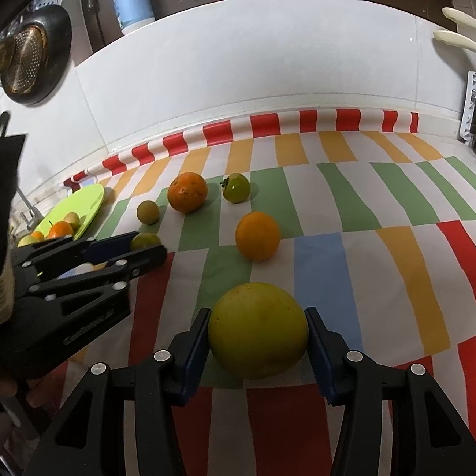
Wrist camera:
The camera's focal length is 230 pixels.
is the large yellow-green fruit over 0.077 meters wide
A. No
B. Yes
A.
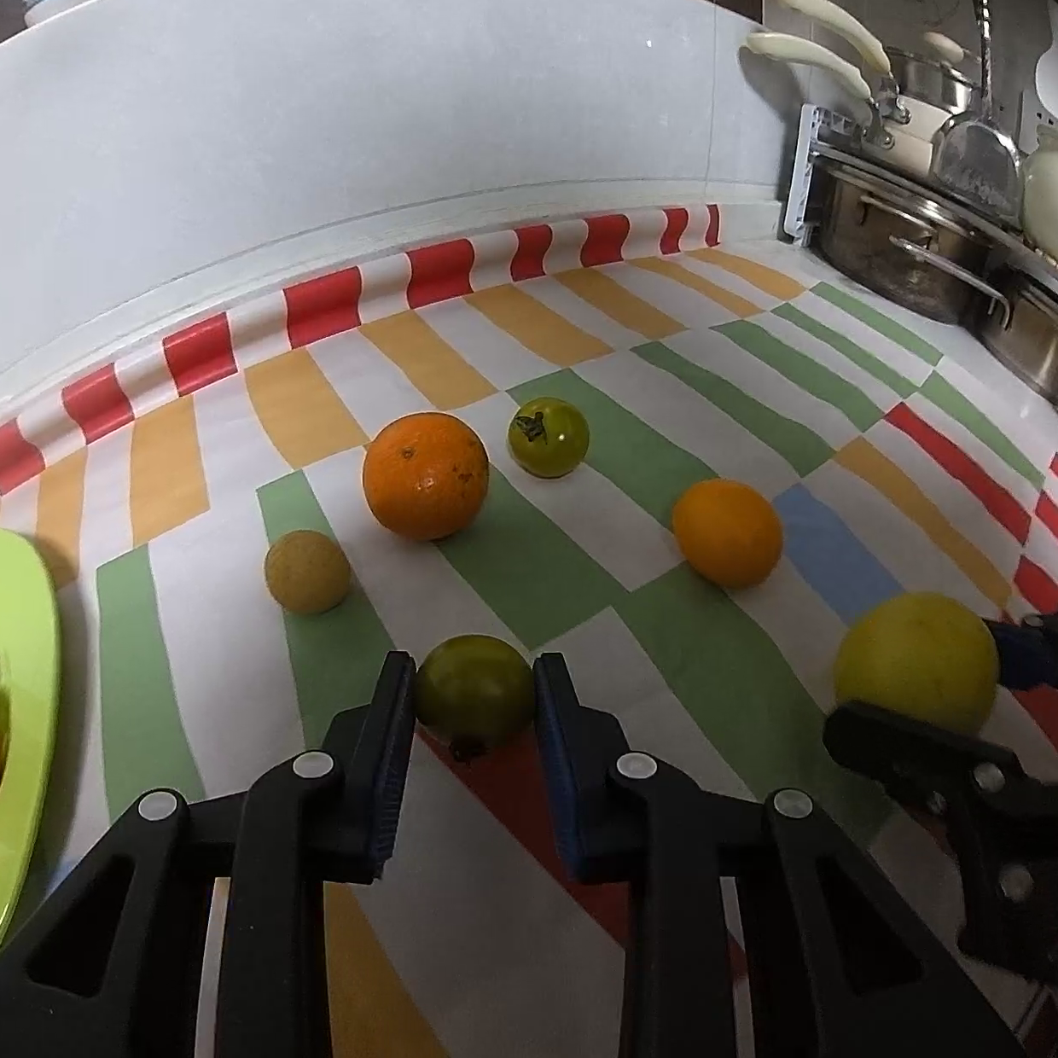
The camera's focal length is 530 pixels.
is the green tomato over 0.05 meters wide
A. No
B. Yes
A.
